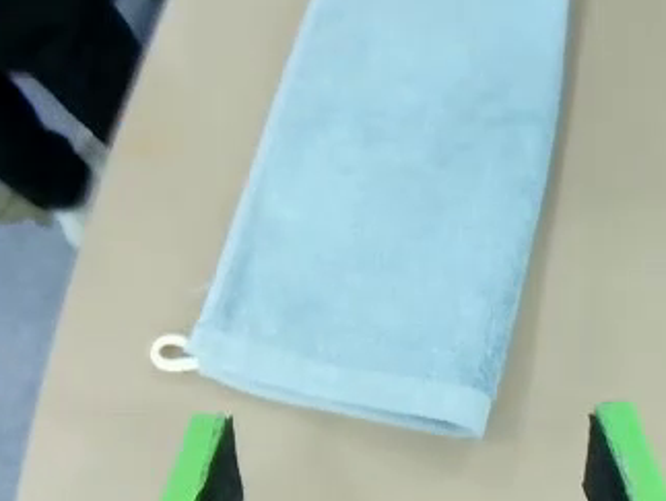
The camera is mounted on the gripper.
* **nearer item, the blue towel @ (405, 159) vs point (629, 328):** Point (629, 328).
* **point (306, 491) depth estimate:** 38 centimetres.
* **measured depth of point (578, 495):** 35 centimetres.
